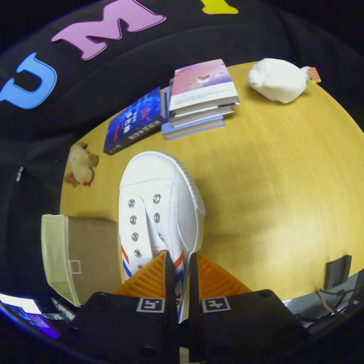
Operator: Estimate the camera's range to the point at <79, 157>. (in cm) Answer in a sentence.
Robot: The point at <79, 157> lies at roughly 55.7 centimetres from the camera.
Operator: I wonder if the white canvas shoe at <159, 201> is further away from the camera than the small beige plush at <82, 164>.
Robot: nope
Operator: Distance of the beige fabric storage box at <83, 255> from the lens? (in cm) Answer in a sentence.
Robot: From where the picture was taken, the beige fabric storage box at <83, 255> is about 29.2 centimetres away.
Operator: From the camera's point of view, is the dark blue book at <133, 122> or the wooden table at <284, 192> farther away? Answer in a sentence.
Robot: Between the wooden table at <284, 192> and the dark blue book at <133, 122>, the one lying at greater depth is the dark blue book.
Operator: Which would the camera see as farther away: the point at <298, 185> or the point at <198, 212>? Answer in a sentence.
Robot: Between the point at <198, 212> and the point at <298, 185>, the one that lies farther from the camera is the point at <298, 185>.
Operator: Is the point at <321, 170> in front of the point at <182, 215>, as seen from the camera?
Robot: nope
